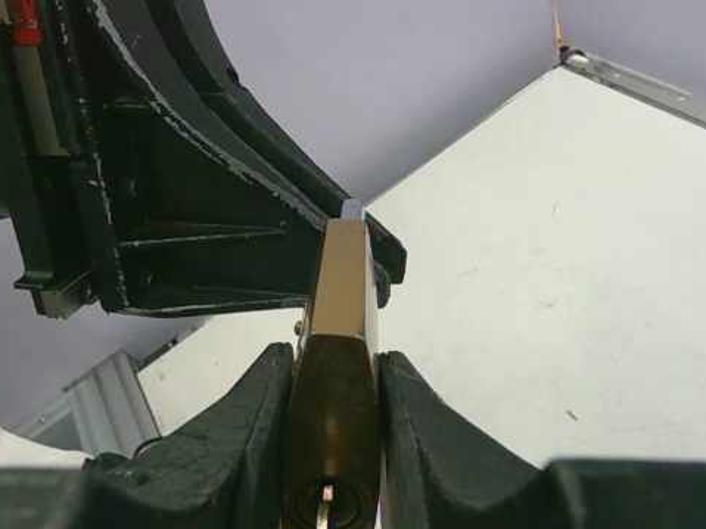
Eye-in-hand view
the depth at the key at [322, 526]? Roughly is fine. 10 cm
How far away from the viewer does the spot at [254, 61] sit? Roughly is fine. 72 cm
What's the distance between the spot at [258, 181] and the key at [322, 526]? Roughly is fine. 10 cm
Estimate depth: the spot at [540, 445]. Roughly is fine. 56 cm
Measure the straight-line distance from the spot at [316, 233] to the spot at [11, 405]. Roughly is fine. 77 cm
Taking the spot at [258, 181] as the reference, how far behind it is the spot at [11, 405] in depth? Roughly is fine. 62 cm
